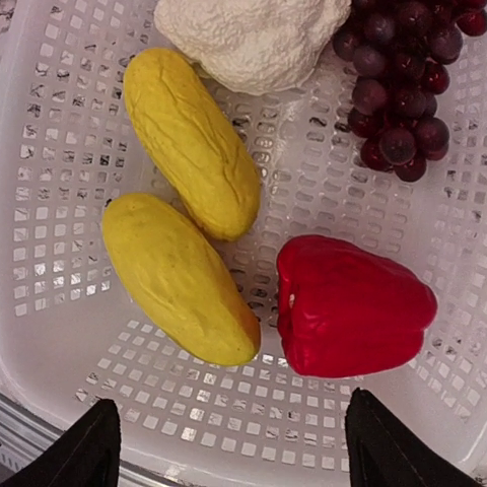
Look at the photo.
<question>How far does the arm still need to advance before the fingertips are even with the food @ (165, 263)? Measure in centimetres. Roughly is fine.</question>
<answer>9 centimetres</answer>
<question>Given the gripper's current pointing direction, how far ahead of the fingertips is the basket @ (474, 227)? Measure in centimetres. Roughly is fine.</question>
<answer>8 centimetres</answer>
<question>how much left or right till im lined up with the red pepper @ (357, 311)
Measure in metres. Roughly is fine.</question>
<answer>0.06 metres right</answer>
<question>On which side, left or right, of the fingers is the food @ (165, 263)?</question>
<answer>left</answer>
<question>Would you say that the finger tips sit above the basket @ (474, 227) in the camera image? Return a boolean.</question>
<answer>false</answer>
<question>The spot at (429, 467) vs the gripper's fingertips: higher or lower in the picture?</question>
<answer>lower</answer>
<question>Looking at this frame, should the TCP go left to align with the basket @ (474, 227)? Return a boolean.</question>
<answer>false</answer>
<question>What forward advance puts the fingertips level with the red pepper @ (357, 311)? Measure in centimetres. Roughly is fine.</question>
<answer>6 centimetres</answer>
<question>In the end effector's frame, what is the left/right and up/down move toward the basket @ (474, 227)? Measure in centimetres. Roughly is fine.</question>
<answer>13 centimetres right, then 3 centimetres up</answer>
